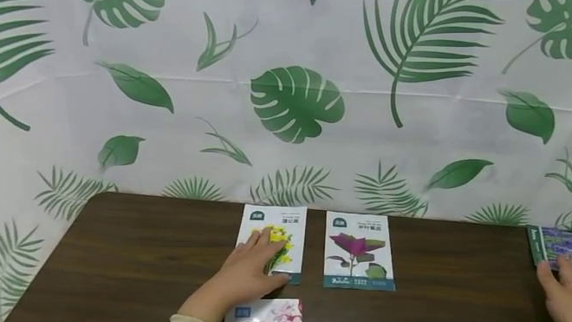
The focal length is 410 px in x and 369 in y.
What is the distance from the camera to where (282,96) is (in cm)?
65.7

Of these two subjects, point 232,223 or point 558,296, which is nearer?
point 558,296

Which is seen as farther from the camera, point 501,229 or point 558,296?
point 501,229

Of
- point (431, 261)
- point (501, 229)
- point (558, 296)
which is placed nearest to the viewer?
point (558, 296)

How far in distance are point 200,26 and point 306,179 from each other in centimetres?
32.3

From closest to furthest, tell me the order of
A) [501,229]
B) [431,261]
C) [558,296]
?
[558,296], [431,261], [501,229]

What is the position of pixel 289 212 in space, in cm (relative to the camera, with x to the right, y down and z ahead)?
(0.6, 10.6, 76.2)

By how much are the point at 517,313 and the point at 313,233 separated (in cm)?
36.0

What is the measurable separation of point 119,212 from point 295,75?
1.402ft

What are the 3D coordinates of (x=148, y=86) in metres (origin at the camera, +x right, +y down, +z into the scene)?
(-0.207, -0.124, 0.670)

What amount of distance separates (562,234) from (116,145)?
0.84 metres

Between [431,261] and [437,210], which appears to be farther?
[437,210]

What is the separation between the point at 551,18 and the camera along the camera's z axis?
0.52m

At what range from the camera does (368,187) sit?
74.7 centimetres

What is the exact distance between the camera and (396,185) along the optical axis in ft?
2.44

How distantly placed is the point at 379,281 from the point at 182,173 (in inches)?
16.15

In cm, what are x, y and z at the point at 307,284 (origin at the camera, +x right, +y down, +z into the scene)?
(3.3, 21.8, 64.4)

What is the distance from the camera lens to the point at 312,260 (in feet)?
2.23

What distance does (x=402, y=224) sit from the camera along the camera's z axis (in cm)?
75.3

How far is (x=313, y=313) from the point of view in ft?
1.98

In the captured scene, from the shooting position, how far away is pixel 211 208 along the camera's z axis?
805 millimetres

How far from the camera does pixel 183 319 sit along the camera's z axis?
0.50 meters

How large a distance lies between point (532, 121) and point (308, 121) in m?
0.34
